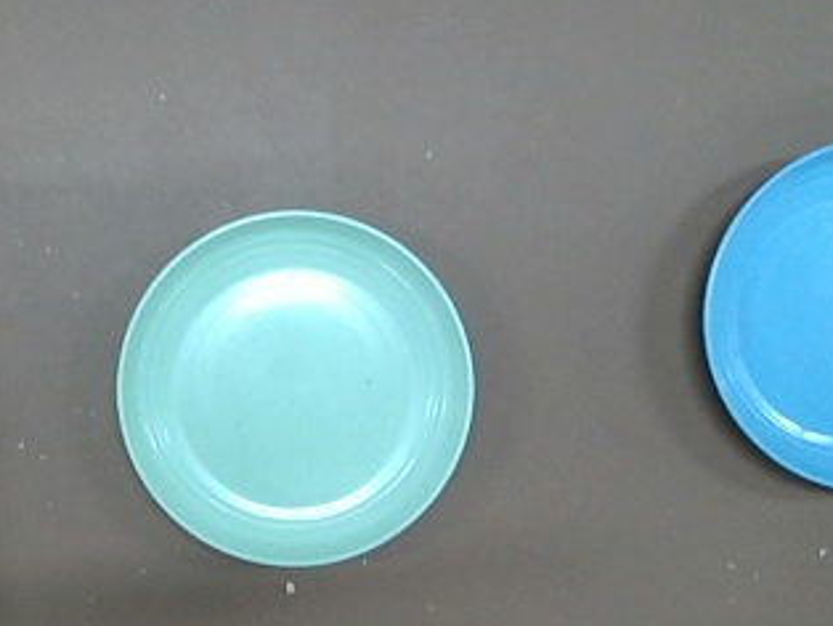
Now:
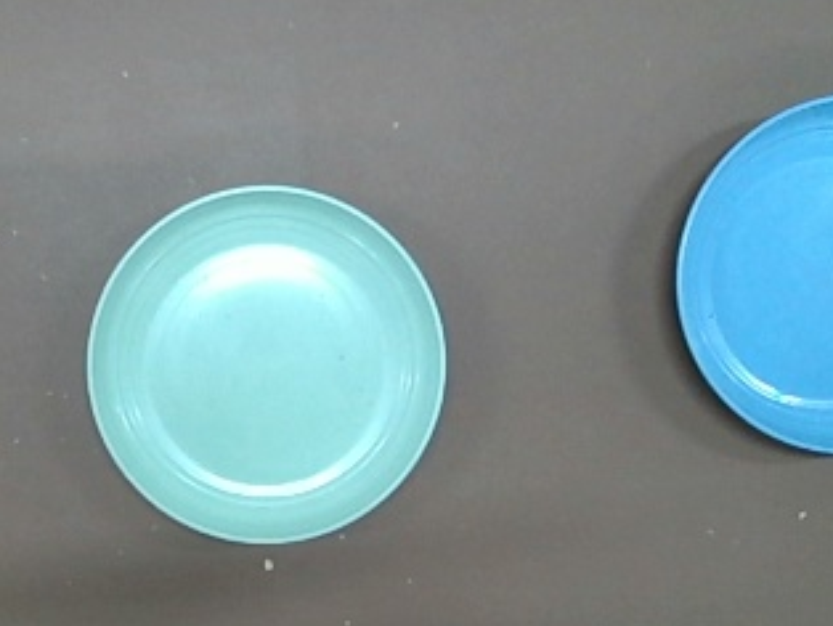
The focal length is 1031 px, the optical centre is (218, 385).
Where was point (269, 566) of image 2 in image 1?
[291, 589]
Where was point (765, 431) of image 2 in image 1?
[788, 467]
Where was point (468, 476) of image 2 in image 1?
[491, 504]
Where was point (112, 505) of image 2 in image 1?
[136, 523]
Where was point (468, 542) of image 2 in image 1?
[490, 570]
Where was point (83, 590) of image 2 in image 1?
[105, 607]
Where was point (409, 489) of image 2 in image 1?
[433, 515]
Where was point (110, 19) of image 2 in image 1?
[148, 43]
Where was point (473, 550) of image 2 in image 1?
[495, 578]
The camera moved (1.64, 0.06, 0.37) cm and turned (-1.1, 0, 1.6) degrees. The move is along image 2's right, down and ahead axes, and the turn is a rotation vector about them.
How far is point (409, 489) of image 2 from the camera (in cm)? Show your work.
Match in image 1: (433, 515)
Lens distortion: small
Corrected for the turn = (433, 515) rotated by (1.1, 0, -1.6) degrees = (436, 489)
Disparity in x = 436 - 409 = 27 px
Pixels from centre = 436 - 218 = 218 px
Depth = (focal length * move right - pixels from centre * move ahead) / disparity = (1031 * 1.64 - 218 * 0.37) / 27 = (1690.84 - 80.66) / 27 = 1610.18 / 27 = 59.6 cm
